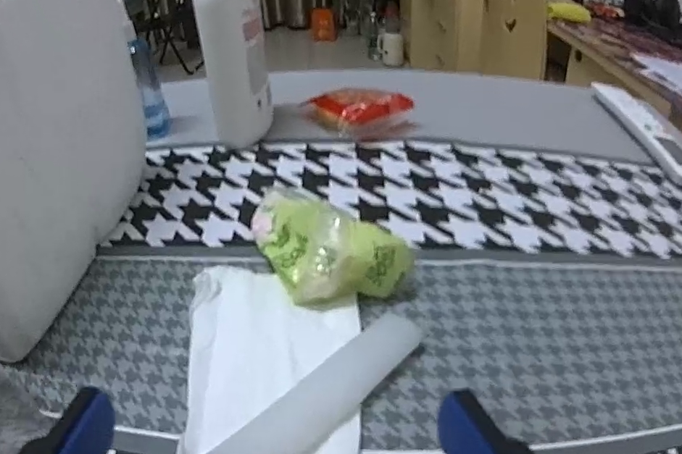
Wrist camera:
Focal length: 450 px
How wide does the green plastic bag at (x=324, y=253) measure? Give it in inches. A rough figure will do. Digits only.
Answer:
2
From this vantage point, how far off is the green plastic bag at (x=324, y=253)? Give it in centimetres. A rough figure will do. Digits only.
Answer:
19
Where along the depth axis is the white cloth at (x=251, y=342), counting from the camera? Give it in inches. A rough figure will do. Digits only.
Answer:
7
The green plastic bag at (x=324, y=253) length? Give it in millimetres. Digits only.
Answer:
79
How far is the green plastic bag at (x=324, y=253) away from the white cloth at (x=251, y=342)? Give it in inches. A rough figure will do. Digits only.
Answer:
2
